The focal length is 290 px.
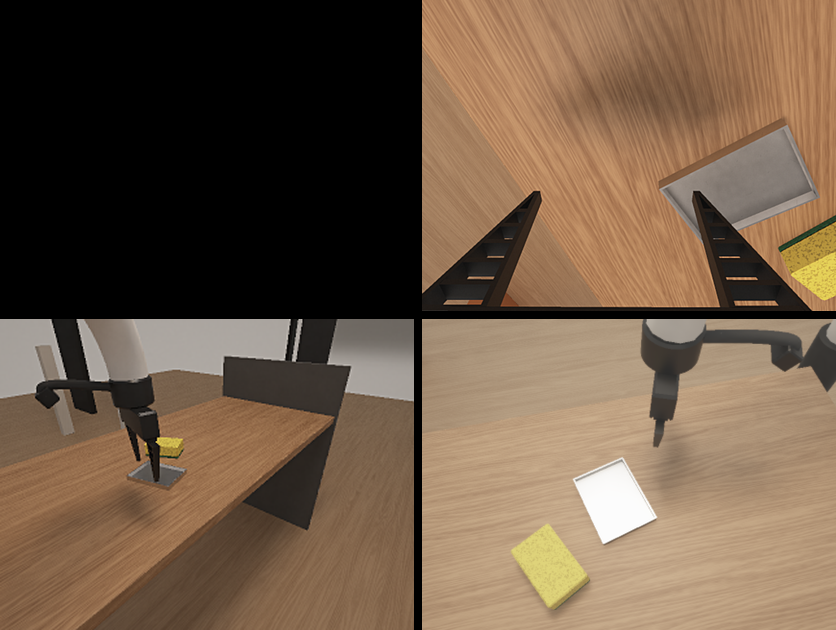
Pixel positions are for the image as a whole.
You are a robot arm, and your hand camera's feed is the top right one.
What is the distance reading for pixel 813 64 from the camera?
0.746ft

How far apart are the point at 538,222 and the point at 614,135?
1065 millimetres

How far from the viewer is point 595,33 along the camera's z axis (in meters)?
0.220

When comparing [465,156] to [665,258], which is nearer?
[665,258]

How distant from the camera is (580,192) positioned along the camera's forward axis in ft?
0.994

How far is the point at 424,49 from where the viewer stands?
0.230 metres

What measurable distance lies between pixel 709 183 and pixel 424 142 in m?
1.087

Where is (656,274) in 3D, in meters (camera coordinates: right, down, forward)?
(0.035, 0.150, 0.371)

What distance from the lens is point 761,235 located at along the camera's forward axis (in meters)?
0.328

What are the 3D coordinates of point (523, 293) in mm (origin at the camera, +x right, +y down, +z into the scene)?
(-533, 701, 1493)

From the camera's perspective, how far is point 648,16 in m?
0.213

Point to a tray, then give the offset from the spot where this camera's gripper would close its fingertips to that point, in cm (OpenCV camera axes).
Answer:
(745, 180), offset (12.0, -0.3, 9.5)

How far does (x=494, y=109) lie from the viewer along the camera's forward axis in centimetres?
25.6

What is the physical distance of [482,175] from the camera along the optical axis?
3.597 feet

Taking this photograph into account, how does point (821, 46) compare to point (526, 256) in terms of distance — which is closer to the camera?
point (821, 46)

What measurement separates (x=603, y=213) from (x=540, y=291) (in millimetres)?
1382

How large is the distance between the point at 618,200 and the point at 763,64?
18.2cm

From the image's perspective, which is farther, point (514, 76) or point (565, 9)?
point (514, 76)
